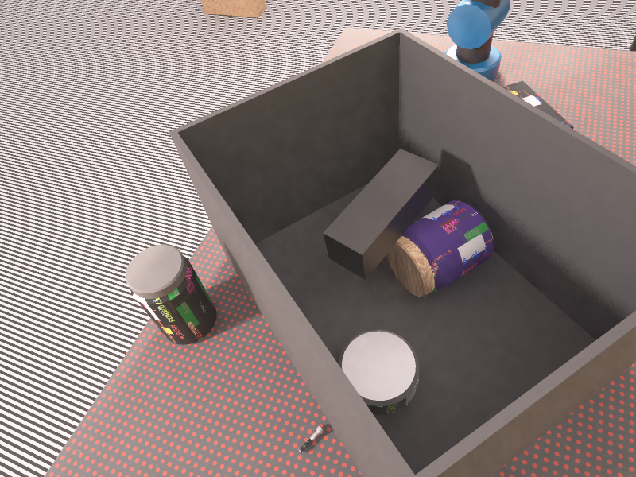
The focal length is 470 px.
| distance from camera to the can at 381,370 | 49.2 centimeters. |
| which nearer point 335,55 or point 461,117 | Point 461,117. |
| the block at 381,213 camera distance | 50.9 centimeters. |
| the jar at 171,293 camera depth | 50.5 centimeters. |
